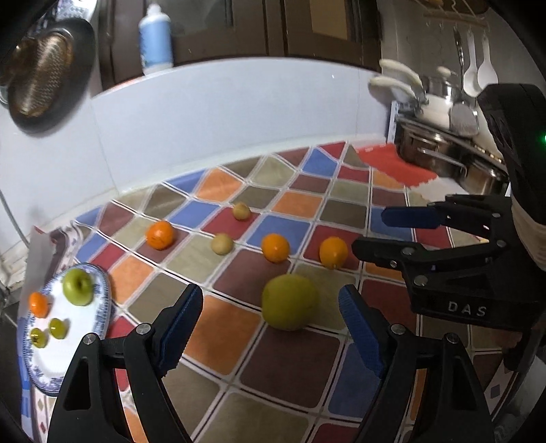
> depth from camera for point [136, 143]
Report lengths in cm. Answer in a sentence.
The camera is separated from point [136, 143] by 30.1 cm.
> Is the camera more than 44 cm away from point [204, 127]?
No.
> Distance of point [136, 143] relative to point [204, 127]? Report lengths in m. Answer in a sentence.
The 3D distance between point [204, 127] and point [136, 143] comes to 0.132 m.
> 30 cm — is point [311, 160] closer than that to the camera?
No.
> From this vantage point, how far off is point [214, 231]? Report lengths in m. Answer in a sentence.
Point [214, 231] sits 0.291 m from the camera.
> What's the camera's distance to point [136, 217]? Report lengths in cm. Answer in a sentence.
In this image, the depth of point [136, 217] is roughly 33.7 cm.
